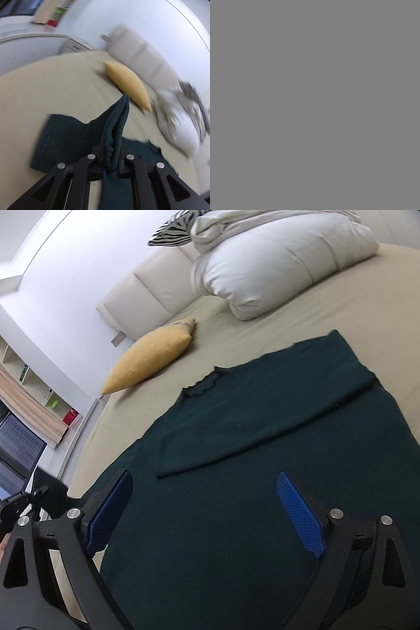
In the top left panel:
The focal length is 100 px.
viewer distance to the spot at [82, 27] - 57.8 in
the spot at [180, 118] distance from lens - 20.2 in
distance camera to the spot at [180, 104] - 23.9 in
